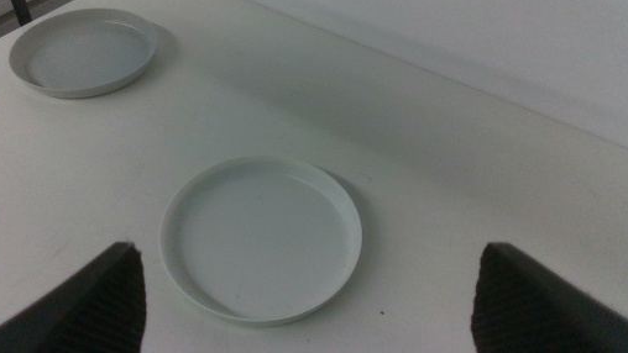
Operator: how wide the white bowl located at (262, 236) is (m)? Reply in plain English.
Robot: Side to side, the width of the white bowl located at (262, 236) is about 0.184 m.
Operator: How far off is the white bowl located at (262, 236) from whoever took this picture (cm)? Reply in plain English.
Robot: The white bowl located at (262, 236) is at a depth of 52.6 cm.
